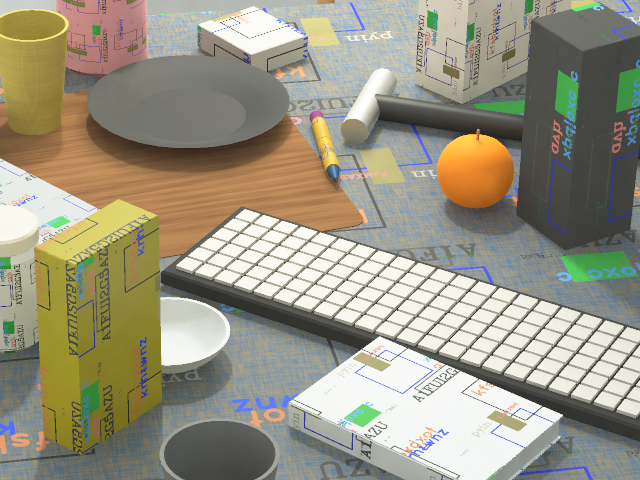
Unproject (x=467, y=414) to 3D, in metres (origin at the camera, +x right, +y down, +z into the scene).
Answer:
(0.111, 0.132, 1.683)

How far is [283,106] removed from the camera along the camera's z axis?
211.4 cm

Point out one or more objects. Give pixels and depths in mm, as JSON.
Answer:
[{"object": "box", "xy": [253, 39], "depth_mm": 2221}, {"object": "cup", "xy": [33, 69], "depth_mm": 2050}]

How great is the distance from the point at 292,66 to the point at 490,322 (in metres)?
0.519

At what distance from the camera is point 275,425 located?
5.584 feet

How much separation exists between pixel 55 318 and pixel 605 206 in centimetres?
55.1

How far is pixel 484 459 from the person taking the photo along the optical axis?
5.363ft

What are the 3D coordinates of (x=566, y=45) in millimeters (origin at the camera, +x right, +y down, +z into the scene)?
(205, -162, 1853)

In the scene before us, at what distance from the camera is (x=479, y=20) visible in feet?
7.009

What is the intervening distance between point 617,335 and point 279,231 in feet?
1.028

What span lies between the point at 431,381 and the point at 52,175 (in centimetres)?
48.1

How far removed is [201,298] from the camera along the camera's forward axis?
185.5 centimetres

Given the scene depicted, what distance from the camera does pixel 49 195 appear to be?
1.858m

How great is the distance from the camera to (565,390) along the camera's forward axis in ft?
5.642

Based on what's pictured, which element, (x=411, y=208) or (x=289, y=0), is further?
(x=289, y=0)

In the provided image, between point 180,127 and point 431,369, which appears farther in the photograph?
point 180,127

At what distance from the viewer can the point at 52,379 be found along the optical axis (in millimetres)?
1647
